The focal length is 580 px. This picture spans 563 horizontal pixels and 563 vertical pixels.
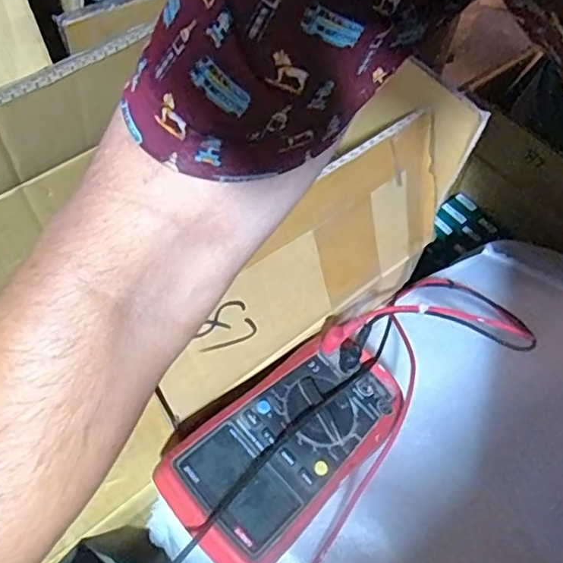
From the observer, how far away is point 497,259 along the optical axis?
628 millimetres

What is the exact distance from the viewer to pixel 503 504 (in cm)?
40.2

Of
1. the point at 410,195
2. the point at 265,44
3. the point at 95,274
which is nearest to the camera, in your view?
the point at 265,44

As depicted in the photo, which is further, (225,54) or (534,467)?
(534,467)

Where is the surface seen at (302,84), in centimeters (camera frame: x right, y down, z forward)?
(0.8, -7.1, 20.6)

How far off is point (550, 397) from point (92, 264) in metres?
0.403

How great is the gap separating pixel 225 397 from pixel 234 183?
0.726 ft

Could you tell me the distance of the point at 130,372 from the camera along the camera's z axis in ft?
0.795

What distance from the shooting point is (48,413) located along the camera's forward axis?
8.51 inches

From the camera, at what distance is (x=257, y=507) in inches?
13.05

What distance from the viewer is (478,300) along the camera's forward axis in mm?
550

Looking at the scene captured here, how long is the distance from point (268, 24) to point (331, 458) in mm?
263

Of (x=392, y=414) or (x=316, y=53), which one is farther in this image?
(x=392, y=414)

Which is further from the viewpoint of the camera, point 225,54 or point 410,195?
point 410,195

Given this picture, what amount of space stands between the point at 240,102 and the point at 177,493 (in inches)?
9.00

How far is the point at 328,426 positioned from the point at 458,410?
130 millimetres

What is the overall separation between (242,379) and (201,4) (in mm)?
265

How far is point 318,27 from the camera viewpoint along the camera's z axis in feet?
0.645

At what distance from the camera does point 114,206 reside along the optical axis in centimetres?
21.6

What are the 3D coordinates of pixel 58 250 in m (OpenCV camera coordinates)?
(-0.085, -0.012, 0.219)

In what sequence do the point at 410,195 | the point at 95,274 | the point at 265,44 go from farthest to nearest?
the point at 410,195
the point at 95,274
the point at 265,44

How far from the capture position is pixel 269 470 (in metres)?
0.344

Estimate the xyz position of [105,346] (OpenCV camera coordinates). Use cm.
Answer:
(-6.9, 2.5, 22.5)
